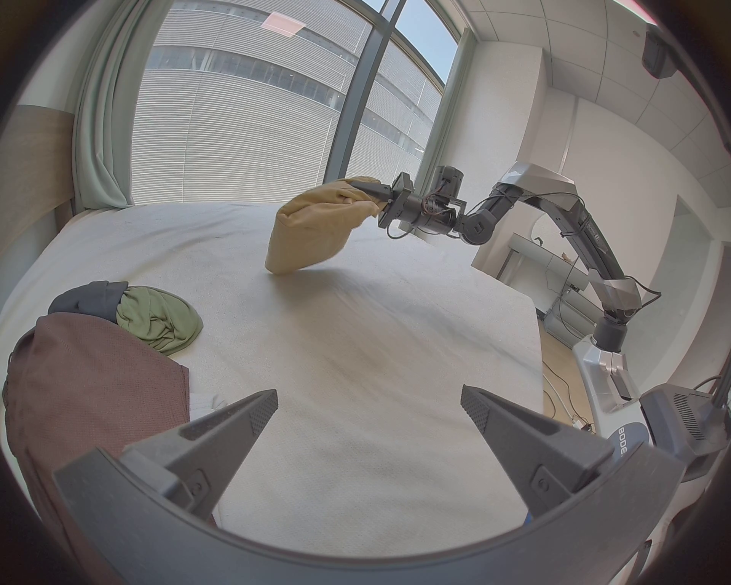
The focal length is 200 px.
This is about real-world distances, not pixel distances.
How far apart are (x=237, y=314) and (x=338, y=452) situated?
244 mm

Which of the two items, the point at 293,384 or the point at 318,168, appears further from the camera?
the point at 318,168

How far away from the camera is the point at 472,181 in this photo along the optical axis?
5.337 ft

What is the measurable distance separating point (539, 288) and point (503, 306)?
211.0cm

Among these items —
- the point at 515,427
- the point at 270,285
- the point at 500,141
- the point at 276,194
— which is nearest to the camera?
the point at 515,427

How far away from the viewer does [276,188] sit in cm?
116.7

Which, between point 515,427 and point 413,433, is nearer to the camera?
point 515,427

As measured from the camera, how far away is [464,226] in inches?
13.59

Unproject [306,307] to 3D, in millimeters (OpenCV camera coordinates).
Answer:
(-106, 26, 347)

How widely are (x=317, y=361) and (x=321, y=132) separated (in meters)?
1.541

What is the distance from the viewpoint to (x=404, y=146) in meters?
1.562

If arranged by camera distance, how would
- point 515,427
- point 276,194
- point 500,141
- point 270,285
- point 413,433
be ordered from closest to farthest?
point 515,427 < point 413,433 < point 270,285 < point 276,194 < point 500,141

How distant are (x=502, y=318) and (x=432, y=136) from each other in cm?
191.7

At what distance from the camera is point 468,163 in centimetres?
159.4

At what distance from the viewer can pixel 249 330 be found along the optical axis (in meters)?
0.262

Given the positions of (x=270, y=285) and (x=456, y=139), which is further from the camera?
(x=456, y=139)

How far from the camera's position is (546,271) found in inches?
73.45

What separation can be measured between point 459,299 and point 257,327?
557mm

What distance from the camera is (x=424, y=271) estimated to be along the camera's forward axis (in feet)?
2.319

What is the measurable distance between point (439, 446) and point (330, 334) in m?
0.221

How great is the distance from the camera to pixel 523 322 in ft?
2.006

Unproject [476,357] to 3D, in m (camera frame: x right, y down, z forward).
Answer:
(0.229, 0.131, 0.362)

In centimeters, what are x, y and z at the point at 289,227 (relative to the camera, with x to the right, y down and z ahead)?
(-11.8, -10.2, 28.5)
